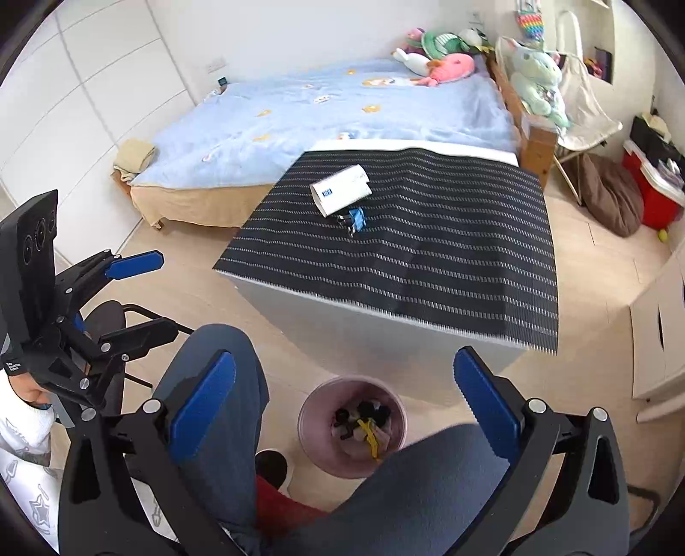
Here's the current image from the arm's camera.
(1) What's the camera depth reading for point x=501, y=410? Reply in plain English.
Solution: I'd estimate 6.5 cm.
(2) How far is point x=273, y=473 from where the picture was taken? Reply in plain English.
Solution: About 50.6 cm from the camera.
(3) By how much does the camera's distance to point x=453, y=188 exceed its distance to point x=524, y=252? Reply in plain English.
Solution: That's about 8.2 cm.
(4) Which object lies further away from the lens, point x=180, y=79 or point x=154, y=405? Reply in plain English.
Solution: I think point x=180, y=79.
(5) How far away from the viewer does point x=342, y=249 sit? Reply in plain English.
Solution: Looks like 30.5 cm.
